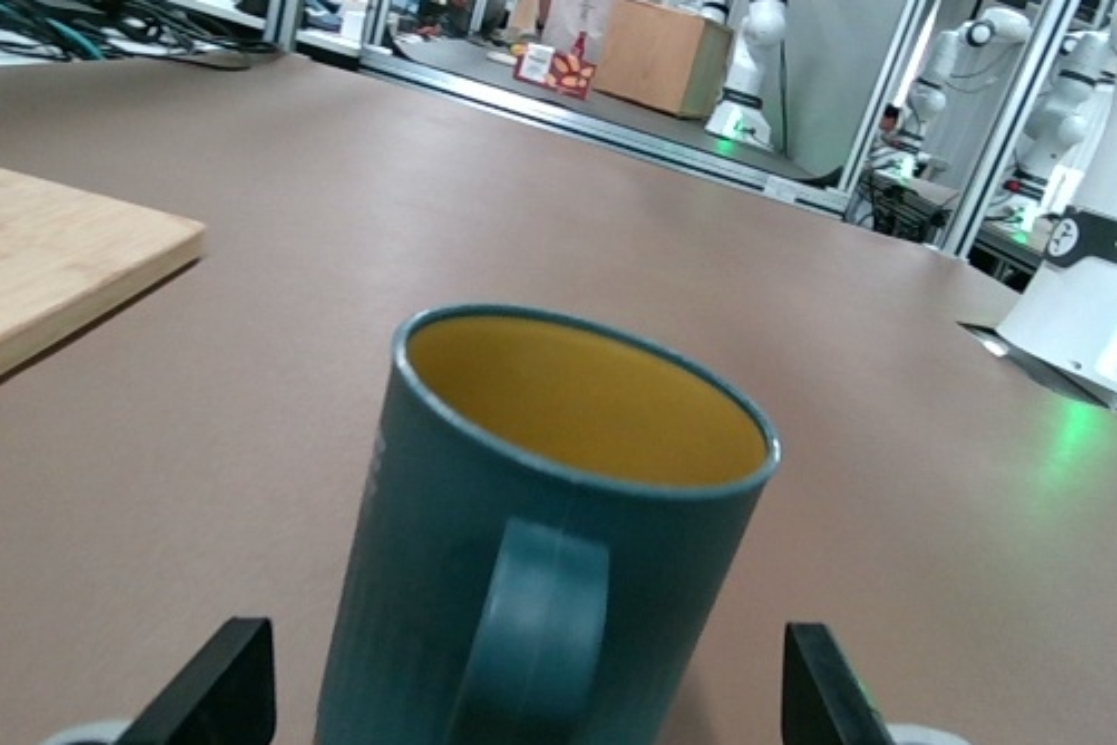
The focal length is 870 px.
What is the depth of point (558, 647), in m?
0.13
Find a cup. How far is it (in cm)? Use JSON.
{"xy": [567, 480], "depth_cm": 13.8}
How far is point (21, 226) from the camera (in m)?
0.36
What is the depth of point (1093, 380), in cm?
75.8
